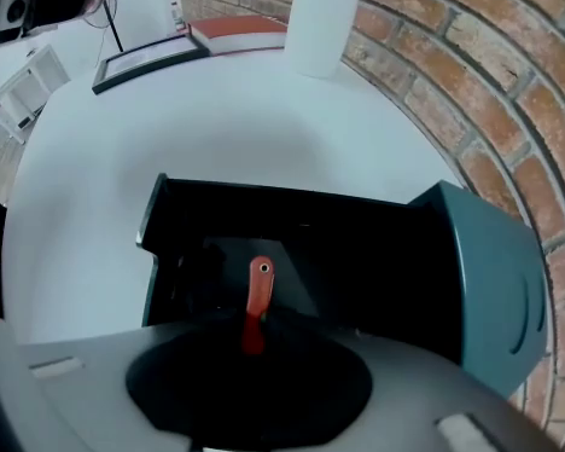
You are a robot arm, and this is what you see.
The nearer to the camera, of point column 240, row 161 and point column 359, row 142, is point column 240, row 161.
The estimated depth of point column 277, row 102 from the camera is 19.6 centimeters.
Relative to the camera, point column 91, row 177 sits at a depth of 11.6 centimeters.
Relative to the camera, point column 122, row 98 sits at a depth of 15.8 centimeters.
